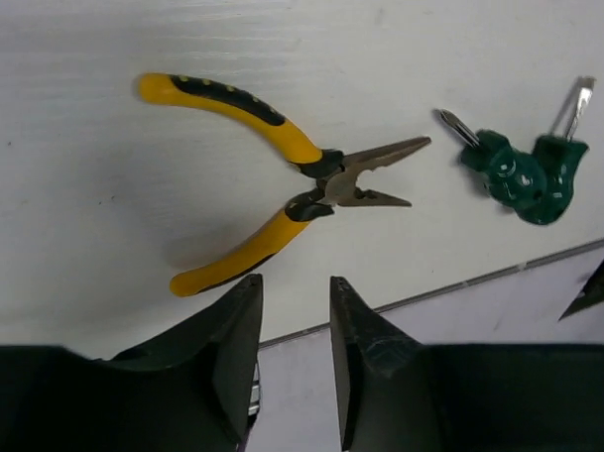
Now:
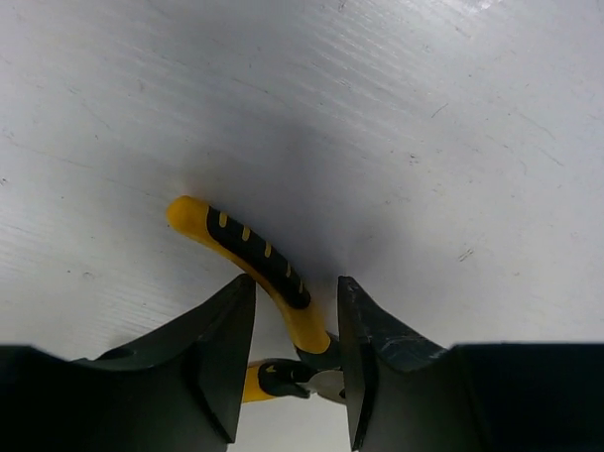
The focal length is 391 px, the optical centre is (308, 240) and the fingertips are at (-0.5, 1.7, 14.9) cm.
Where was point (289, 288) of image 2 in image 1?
[261, 110]
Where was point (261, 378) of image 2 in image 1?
[289, 213]
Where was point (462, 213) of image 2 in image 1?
out of view
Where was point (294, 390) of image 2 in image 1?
[318, 209]
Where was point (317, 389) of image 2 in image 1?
[336, 200]
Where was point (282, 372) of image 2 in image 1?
[302, 201]
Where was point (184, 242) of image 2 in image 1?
[157, 108]
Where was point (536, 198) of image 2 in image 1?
out of view
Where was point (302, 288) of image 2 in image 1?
[273, 109]
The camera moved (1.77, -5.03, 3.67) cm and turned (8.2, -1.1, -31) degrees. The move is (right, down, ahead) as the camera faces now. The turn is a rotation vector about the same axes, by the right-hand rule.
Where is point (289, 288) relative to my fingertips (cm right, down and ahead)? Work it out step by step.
Match in image 1: (261, 110)
Lens distortion: small
Corrected for the turn = (261, 110) rotated by (-8.2, 1.1, 31) degrees = (326, 164)
Disparity in y = 164 − 288 = -124 px
Pixels from centre = 164 − 240 = -76 px
Depth = (focal length × move down − pixels from centre × move ahead) ÷ disparity = (391 × (-5.03) − (-76) × 3.67) ÷ (-124) = (-1966.73 − (-278.92)) ÷ (-124) = -1687.81 ÷ (-124) = 13.6 cm
Right of the camera = (x − centre x) × depth ÷ focal length = (289 − 308) × 13.6 ÷ 391 = -0.7 cm
Down from the camera = (y − centre y) × depth ÷ focal length = (288 − 240) × 13.6 ÷ 391 = 1.7 cm
Offset = (right, down, depth) − fingertips = (-0.7, 1.7, 13.6) − (-0.5, 1.7, 14.9) = (-0.2, 0.0, -1.3) cm
Between the fingers? maybe
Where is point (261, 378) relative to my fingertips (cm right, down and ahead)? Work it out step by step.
Match in image 1: (289, 213)
Lens distortion: small
Corrected for the turn = (289, 213) rotated by (-8.2, 1.1, 31) degrees = (298, 262)
Disparity in y = 262 − 378 = -116 px
Pixels from centre = 262 − 240 = 22 px
Depth = (focal length × move down − pixels from centre × move ahead) ÷ disparity = (391 × (-5.03) − 22 × 3.67) ÷ (-116) = (-1966.73 − 80.74) ÷ (-116) = -2047.47 ÷ (-116) = 17.7 cm
Right of the camera = (x − centre x) × depth ÷ focal length = (261 − 308) × 17.7 ÷ 391 = -2.1 cm
Down from the camera = (y − centre y) × depth ÷ focal length = (378 − 240) × 17.7 ÷ 391 = 6.2 cm
Offset = (right, down, depth) − fingertips = (-2.1, 6.2, 17.7) − (-0.5, 1.7, 14.9) = (-1.6, 4.5, 2.8) cm
Between the fingers? no
